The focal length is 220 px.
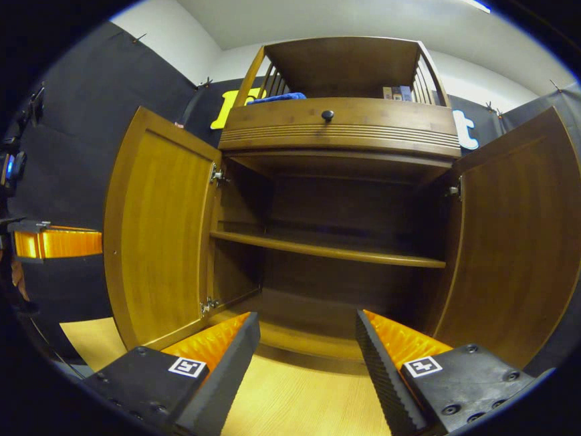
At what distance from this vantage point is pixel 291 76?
2.521ft

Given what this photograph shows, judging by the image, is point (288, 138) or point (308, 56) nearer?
point (288, 138)

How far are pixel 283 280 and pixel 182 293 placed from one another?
408mm

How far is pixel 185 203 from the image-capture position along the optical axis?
1.324 ft

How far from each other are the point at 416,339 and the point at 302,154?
1.376ft

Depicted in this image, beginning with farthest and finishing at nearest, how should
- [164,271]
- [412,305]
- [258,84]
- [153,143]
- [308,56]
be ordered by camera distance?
1. [258,84]
2. [308,56]
3. [412,305]
4. [164,271]
5. [153,143]

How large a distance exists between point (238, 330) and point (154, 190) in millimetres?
325

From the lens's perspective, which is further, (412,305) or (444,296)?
(412,305)

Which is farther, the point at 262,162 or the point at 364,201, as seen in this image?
the point at 364,201

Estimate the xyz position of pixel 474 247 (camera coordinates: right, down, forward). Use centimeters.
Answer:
(29.6, 5.5, 24.8)

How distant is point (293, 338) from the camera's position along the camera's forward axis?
46.0 centimetres

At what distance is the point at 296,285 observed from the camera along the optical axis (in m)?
0.736

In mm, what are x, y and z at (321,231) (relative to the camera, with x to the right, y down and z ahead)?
(100, 48, 688)

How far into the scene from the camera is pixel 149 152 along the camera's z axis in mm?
296

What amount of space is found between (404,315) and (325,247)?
1.342 ft

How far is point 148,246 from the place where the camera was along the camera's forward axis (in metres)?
0.325

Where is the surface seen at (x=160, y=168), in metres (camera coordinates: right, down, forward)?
(-0.238, -0.101, 0.328)

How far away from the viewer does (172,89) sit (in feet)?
2.793

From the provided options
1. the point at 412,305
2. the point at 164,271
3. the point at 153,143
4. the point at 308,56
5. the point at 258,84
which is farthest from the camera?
the point at 258,84

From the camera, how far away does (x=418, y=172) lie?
0.419 m

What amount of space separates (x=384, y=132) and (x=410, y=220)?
1.222ft

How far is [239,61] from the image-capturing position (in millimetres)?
1397

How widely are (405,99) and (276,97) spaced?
1.483 ft
